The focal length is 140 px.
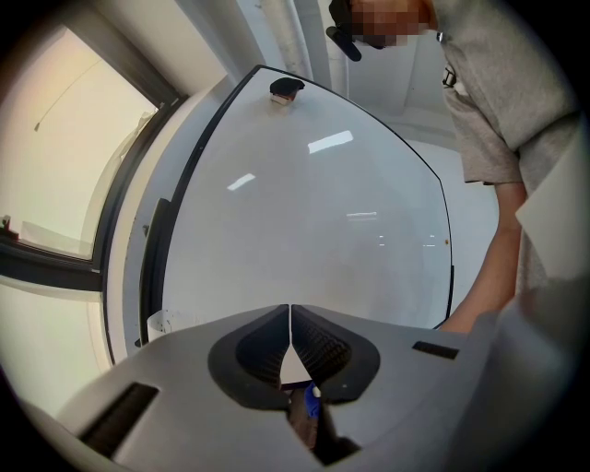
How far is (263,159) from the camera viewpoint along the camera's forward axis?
0.245m

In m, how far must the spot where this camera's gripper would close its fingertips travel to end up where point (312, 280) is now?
0.139

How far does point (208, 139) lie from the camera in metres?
0.212

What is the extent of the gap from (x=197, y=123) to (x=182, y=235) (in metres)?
0.237

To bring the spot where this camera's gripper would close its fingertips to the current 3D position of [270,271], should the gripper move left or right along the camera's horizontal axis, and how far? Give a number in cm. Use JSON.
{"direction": "left", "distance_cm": 4.8}

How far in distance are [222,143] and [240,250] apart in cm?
20.9

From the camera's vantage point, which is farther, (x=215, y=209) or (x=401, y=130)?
(x=401, y=130)

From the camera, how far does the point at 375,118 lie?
44.4 centimetres

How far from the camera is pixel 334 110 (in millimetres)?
350

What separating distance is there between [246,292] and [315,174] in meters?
0.262

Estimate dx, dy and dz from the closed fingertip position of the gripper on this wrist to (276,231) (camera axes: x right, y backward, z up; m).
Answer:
(-0.040, -0.124, 0.060)

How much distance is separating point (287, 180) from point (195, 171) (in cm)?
16.7

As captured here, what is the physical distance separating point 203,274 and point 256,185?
0.562 ft

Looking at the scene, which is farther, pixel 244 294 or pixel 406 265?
pixel 406 265

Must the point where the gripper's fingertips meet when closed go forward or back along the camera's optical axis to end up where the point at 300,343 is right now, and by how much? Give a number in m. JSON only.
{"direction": "back", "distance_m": 0.021}

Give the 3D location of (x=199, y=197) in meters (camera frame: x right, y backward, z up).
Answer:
(-0.157, -0.199, 0.063)

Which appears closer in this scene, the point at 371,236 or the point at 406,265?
the point at 371,236

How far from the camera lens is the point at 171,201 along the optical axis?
17.7 centimetres

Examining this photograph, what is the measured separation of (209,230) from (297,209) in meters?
0.153

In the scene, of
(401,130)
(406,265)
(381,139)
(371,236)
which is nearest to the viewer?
(371,236)

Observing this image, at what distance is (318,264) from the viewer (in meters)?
0.251

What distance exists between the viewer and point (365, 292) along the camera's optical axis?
0.280 metres

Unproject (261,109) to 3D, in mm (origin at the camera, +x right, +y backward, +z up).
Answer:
(-81, -262, 306)

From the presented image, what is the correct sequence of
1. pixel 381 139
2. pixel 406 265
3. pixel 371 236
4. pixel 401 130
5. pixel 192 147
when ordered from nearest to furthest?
1. pixel 192 147
2. pixel 371 236
3. pixel 406 265
4. pixel 381 139
5. pixel 401 130

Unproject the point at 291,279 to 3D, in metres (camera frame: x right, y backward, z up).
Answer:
(-0.005, -0.231, -0.076)

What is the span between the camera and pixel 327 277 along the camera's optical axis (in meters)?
0.254

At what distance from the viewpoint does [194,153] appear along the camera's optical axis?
0.199 meters
